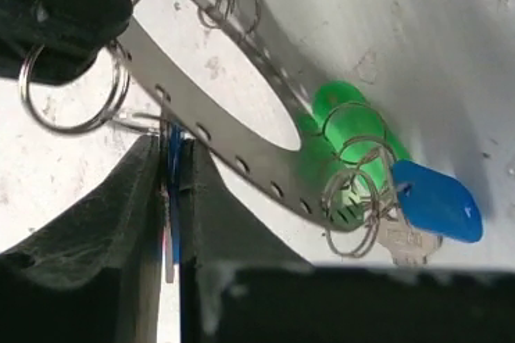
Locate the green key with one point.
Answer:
346,124
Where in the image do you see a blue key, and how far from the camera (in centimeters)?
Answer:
437,204, 19 cm
